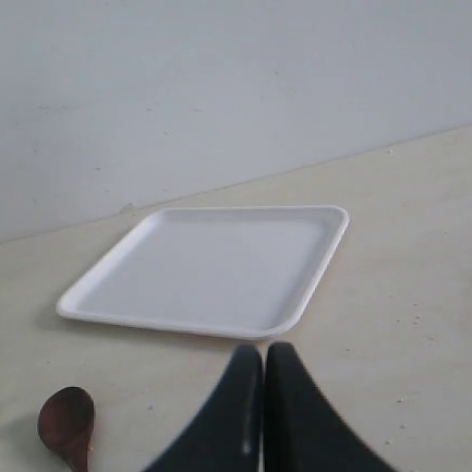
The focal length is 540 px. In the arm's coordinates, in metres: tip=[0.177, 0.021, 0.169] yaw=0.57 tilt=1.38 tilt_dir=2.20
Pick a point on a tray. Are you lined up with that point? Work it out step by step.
Tray: at (214, 270)
Spot straight below the gripper: below the picture
Offset right in the picture ≈ -0.104 m
Offset up in the picture ≈ 0.347 m
Picture right, in the arm's axes = (cos(yaw), sin(yaw)) = (cos(0.57), sin(0.57)) = (0.842, 0.540)
Picture up, in the arm's axes = (-sin(yaw), cos(yaw)) = (-0.540, 0.842)
Move = offset right * picture right + offset up * picture up = -0.104 * (0.842, 0.540) + 0.347 * (-0.540, 0.842) = (-0.275, 0.236) m
New position = tip + move = (0.177, 0.021) + (-0.275, 0.236) = (-0.098, 0.257) m
Length of the move = sqrt((-0.275)^2 + 0.236^2) = 0.362 m
Lined up (within 0.02 m)? 0.362 >= 0.02, so no
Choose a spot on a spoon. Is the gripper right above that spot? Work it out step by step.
Spoon: at (70, 431)
Spot straight below the gripper: below the picture
Offset right in the picture ≈ -0.191 m
Offset up in the picture ≈ 0.167 m
Picture right, in the arm's axes = (cos(yaw), sin(yaw)) = (cos(0.57), sin(0.57)) = (0.842, 0.540)
Picture up, in the arm's axes = (-sin(yaw), cos(yaw)) = (-0.540, 0.842)
Move = offset right * picture right + offset up * picture up = -0.191 * (0.842, 0.540) + 0.167 * (-0.540, 0.842) = (-0.251, 0.037) m
New position = tip + move = (0.177, 0.021) + (-0.251, 0.037) = (-0.074, 0.058) m
Length of the move = sqrt((-0.251)^2 + 0.037^2) = 0.254 m
Lined up (within 0.02 m)? 0.254 >= 0.02, so no
